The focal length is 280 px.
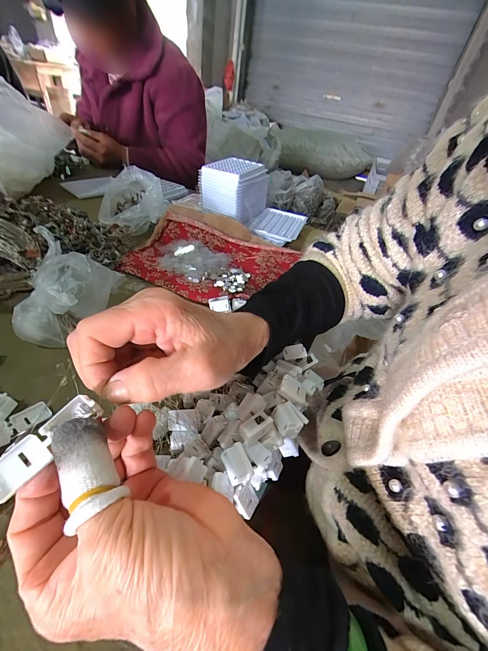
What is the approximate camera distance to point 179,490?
156mm

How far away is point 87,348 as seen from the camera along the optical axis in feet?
0.498

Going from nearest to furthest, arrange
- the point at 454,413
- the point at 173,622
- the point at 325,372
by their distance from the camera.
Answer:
the point at 173,622, the point at 454,413, the point at 325,372

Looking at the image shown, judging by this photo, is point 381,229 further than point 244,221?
No

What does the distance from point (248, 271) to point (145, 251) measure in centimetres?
17.9

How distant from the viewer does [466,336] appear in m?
0.126

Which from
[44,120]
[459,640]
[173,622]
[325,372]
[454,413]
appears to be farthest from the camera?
[44,120]

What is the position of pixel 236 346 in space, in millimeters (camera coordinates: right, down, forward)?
(-5, 13, 182)

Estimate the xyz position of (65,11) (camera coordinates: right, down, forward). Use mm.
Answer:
(-353, -621, 558)

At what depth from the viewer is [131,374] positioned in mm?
152

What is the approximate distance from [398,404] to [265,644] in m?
0.122

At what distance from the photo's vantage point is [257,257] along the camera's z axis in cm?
50.6

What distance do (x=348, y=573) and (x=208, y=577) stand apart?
210mm

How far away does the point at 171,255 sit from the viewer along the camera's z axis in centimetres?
47.7

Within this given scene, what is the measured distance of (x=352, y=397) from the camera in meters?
0.246

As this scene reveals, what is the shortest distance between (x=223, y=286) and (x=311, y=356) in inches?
7.33

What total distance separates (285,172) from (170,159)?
0.943m

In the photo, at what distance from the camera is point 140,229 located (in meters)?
0.528

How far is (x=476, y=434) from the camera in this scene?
0.446ft

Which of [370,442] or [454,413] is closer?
[454,413]

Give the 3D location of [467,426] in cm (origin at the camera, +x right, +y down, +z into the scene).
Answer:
(11.1, 5.0, 14.0)

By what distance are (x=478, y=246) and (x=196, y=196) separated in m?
0.660

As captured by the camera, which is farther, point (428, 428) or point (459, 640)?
point (459, 640)
